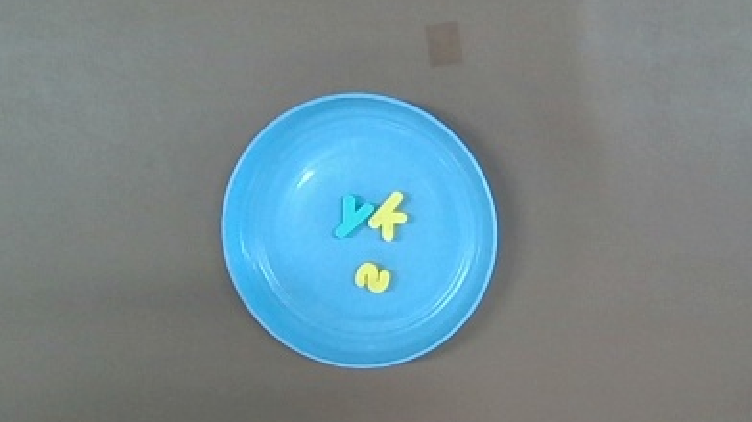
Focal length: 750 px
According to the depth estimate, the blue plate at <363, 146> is 539 mm from the camera.
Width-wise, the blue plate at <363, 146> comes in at 195 mm.
